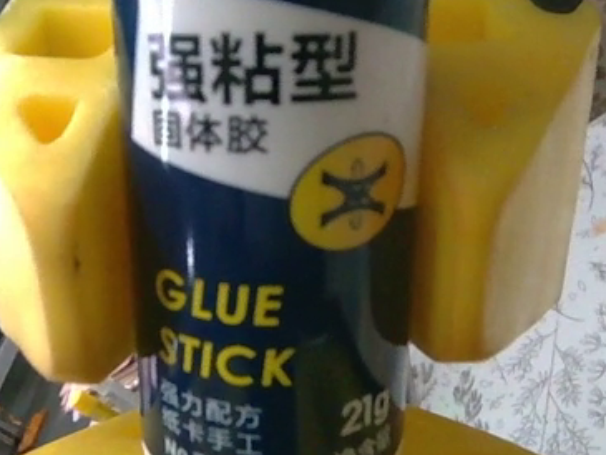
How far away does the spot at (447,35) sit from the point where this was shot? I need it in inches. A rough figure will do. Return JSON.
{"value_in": 3}
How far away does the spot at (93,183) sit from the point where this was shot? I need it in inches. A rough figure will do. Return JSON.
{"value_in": 2}
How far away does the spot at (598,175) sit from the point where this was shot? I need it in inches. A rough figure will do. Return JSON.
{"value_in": 24}
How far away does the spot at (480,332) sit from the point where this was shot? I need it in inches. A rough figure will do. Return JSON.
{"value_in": 2}
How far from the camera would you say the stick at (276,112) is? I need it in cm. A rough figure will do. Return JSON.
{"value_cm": 4}
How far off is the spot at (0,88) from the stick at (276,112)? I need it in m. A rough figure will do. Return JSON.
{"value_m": 0.03}
